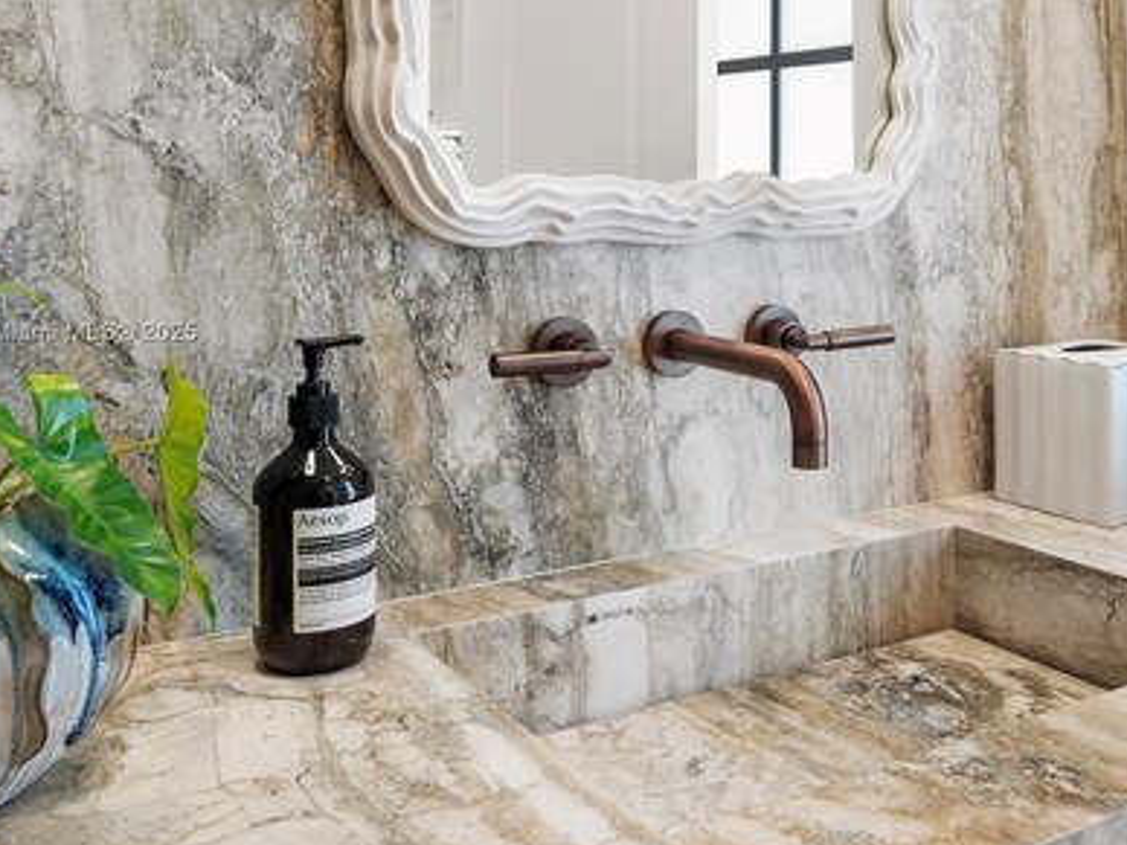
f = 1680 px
Prompt: Which is farther from the spot the photo was taken from, the marble tissue box cover or the soap dispenser pump?
Response: The marble tissue box cover is further away.

Prompt: What's the extra depth of the spot at <1099, 280> beyond the spot at <332, 619>?
Response: Looks like 0.52 m.

Prompt: Distance of the spot at <593, 480> from the lens?
Response: About 1.26 m.

Prompt: Where along the depth axis is the spot at <832, 500>, counting from the camera?
Response: Roughly 1.38 m from the viewpoint.

Prompt: How far off is the marble tissue box cover at <1099, 431> from the soap dispenser pump at <315, 535>?
Response: Somewhere around 0.65 m.

